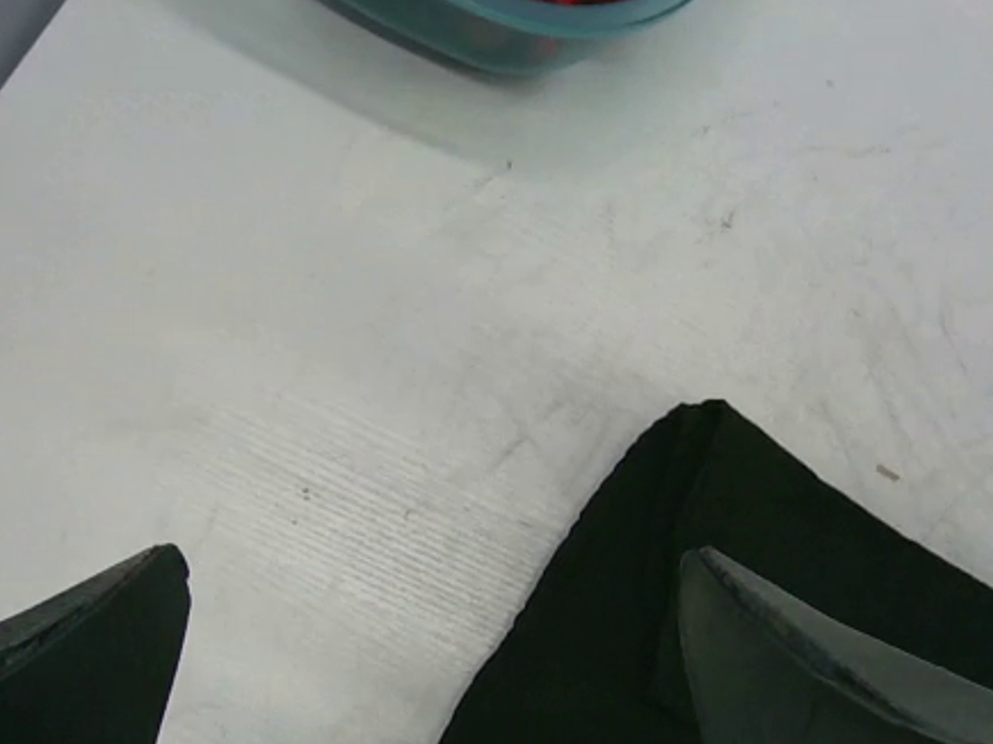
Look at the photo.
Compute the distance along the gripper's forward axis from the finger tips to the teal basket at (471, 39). 26.8 centimetres
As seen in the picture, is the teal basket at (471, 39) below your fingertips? no
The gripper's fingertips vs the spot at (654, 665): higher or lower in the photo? higher
